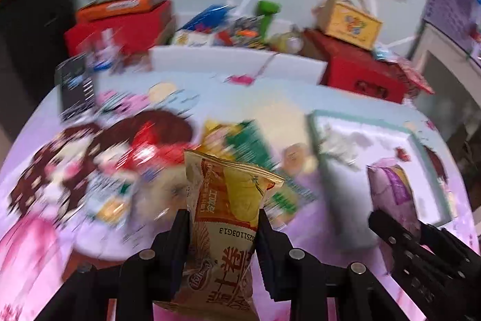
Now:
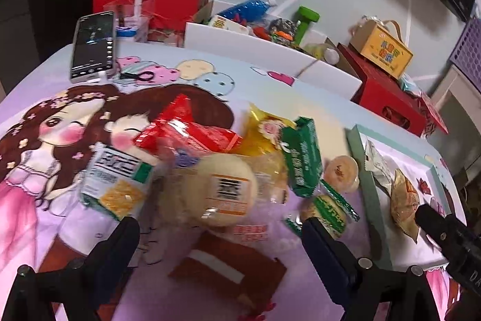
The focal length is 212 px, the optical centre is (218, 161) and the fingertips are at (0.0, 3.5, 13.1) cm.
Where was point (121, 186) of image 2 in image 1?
[111, 202]
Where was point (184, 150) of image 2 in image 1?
[151, 167]
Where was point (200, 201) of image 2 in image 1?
[160, 204]
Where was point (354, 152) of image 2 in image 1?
[314, 136]
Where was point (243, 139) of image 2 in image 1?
[200, 147]
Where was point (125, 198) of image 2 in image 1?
[115, 210]
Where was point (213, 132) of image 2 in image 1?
[175, 147]
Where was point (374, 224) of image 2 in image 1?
[333, 201]
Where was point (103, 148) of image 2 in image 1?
[97, 174]
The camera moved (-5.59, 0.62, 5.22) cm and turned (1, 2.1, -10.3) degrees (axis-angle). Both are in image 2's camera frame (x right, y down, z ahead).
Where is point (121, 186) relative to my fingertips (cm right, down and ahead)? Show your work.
Match in image 1: (111, 202)
Lens distortion: too large to triangulate
Depth by eye ≈ 15.2 cm
Right of the camera ≈ -7.7 cm
Down from the camera ≈ 2.0 cm
Offset = (right, down, depth) − fingertips = (-7.7, 2.0, 15.2) − (0.0, 3.5, 13.1) = (-7.7, -1.5, 2.1) cm
Between the fingers? no
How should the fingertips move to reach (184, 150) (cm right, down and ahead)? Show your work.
Match in image 1: (151, 167)
Lens distortion: too large to triangulate
Depth by eye ≈ 16.7 cm
Right of the camera = (x − centre x) × depth ÷ focal length = (184 − 218) × 16.7 ÷ 212 = -2.7 cm
Down from the camera = (y − centre y) × depth ÷ focal length = (150 − 161) × 16.7 ÷ 212 = -0.9 cm
Offset = (right, down, depth) − fingertips = (-2.7, -0.9, 16.7) − (0.0, 3.5, 13.1) = (-2.7, -4.4, 3.6) cm
Between the fingers? no
